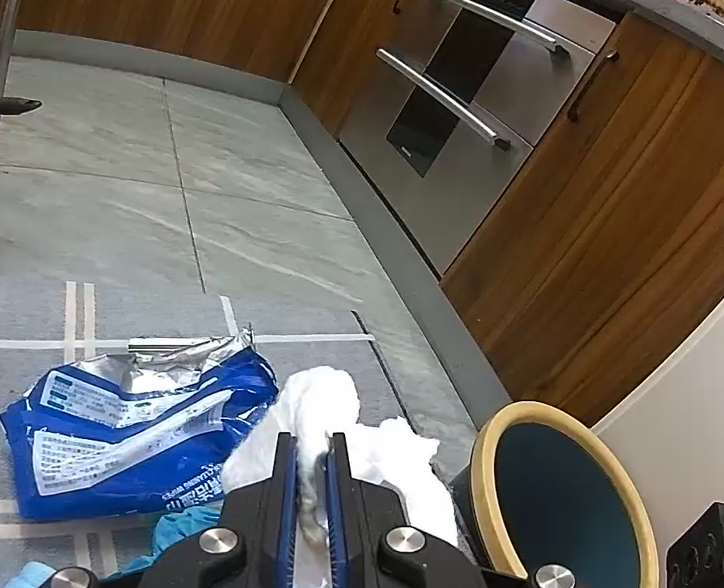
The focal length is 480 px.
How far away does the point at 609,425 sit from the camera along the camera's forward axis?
0.500m

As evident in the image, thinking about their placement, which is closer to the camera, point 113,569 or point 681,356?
point 113,569

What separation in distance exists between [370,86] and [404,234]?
45.3 centimetres

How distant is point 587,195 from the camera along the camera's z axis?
2.188ft

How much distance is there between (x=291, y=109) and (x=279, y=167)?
0.428 m

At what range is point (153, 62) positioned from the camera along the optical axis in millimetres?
1315

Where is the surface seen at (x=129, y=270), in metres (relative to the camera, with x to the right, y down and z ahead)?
(-0.361, -0.042, 0.679)

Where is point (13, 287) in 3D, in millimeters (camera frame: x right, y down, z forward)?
(-252, -11, 279)

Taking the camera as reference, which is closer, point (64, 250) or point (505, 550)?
point (505, 550)

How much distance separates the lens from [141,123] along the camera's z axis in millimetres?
1066

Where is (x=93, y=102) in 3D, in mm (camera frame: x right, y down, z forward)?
(-691, -528, 1039)

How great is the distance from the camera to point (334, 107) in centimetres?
131.3

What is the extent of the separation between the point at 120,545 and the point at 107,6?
151.5cm

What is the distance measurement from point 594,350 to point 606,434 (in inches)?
6.57

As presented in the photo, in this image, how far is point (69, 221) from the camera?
26.95 inches

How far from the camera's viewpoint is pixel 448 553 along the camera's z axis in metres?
0.072

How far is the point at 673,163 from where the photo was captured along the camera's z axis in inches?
21.67

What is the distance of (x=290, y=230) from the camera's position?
3.292 ft

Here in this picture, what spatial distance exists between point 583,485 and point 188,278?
2.106 feet

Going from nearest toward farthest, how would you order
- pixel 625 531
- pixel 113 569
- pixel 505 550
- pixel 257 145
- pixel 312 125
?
1. pixel 113 569
2. pixel 505 550
3. pixel 625 531
4. pixel 257 145
5. pixel 312 125

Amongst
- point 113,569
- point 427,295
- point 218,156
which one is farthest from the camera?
point 218,156

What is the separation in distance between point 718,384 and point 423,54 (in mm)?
923

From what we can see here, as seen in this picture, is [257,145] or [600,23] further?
[257,145]
